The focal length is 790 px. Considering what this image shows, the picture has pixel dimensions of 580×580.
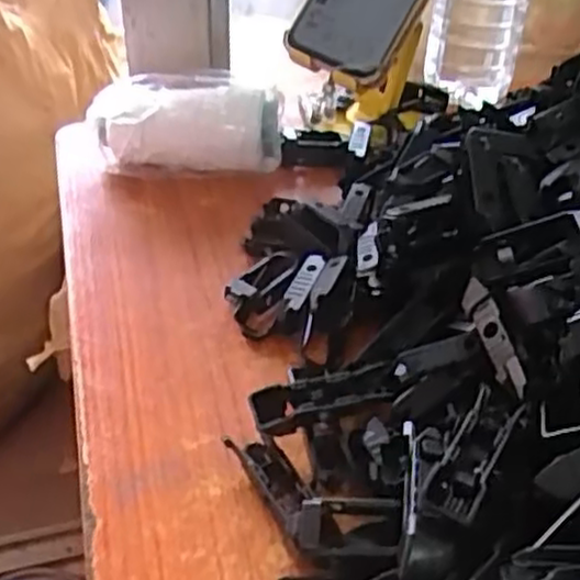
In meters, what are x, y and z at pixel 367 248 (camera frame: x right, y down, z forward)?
(0.040, -0.021, 0.402)

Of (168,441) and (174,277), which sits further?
(174,277)

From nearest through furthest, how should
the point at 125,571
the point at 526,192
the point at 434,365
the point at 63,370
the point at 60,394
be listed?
the point at 125,571
the point at 434,365
the point at 526,192
the point at 63,370
the point at 60,394

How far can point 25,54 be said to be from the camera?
730 mm

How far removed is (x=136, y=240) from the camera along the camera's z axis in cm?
46.7

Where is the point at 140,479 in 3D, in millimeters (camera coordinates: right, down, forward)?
(-63, 79, 343)

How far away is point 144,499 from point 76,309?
0.122 m

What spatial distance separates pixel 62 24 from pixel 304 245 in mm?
481

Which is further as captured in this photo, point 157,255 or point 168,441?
point 157,255

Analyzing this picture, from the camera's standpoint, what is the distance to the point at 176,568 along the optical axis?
0.314 m

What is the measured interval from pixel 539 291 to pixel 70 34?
2.031ft

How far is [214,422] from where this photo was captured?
0.367 meters

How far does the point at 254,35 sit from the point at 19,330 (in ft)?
2.033

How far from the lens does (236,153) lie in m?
0.497

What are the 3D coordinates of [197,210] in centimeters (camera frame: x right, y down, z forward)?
(-5.8, -5.0, 48.8)

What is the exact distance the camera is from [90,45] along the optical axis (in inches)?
31.24

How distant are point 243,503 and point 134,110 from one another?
0.264m

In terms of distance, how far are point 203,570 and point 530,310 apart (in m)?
0.166

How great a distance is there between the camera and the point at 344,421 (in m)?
0.352

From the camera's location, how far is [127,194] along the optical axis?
498 millimetres

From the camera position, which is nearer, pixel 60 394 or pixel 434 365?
pixel 434 365

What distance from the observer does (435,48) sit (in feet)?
1.955

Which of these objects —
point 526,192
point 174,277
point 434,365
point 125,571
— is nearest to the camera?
point 125,571
